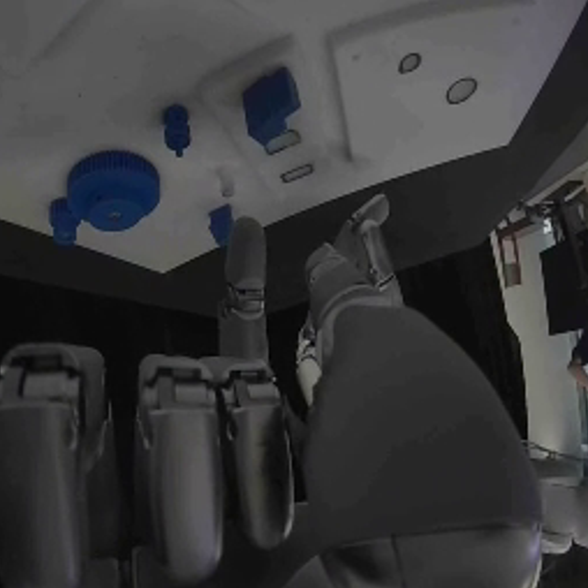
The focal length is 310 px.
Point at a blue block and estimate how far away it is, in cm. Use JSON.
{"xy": [269, 98], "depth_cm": 13.4}
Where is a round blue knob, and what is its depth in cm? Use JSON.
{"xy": [112, 190], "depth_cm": 16.2}
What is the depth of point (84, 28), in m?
0.082
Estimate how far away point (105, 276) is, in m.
0.315
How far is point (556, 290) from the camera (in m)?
1.194
